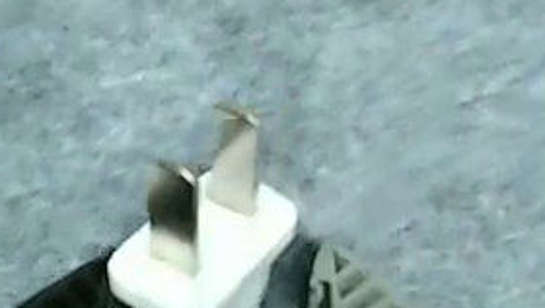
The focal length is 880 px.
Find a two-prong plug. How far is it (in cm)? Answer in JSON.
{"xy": [197, 287], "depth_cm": 10.6}
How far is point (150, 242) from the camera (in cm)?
10.9
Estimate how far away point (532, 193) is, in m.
0.119
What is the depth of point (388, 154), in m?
0.114
